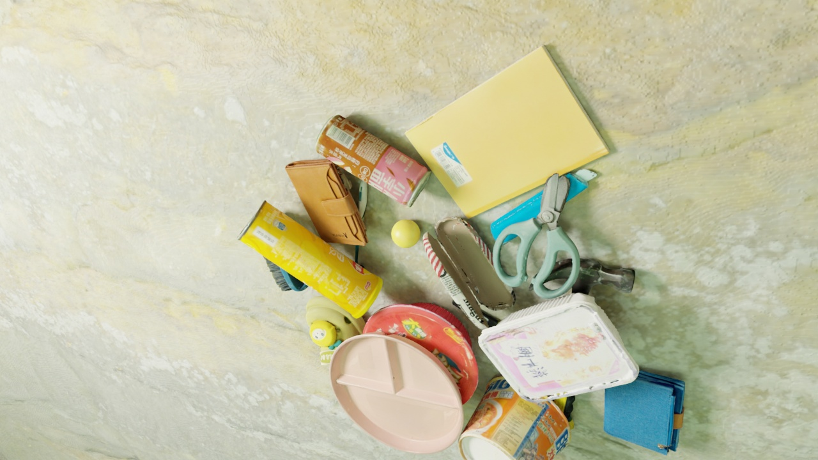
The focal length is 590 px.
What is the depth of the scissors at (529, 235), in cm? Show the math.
Edges: (554, 173), (554, 298)
Real size across the line of sight ≈ 15.6 cm
Apparent size = 298 - 173 = 125 px
Distance = focal length * real size / apparent size = 590 * 15.6 / 125 = 73.6 cm
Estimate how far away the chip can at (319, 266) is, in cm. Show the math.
Edges: (250, 220), (374, 302)
Real size across the line of sight ≈ 21.7 cm
Apparent size = sqrt((374 - 250)^2 + (302 - 220)^2) = 149 px
Distance = focal length * real size / apparent size = 590 * 21.7 / 149 = 85.9 cm
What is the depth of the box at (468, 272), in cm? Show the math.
Edges: (438, 222), (499, 320)
Real size across the line of sight ≈ 15.7 cm
Apparent size = sqrt((499 - 438)^2 + (320 - 222)^2) = 115 px
Distance = focal length * real size / apparent size = 590 * 15.7 / 115 = 80.5 cm
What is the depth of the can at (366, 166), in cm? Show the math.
Edges: (322, 130), (421, 190)
Real size across the line of sight ≈ 15.1 cm
Apparent size = sqrt((421 - 322)^2 + (190 - 130)^2) = 116 px
Distance = focal length * real size / apparent size = 590 * 15.1 / 116 = 76.8 cm
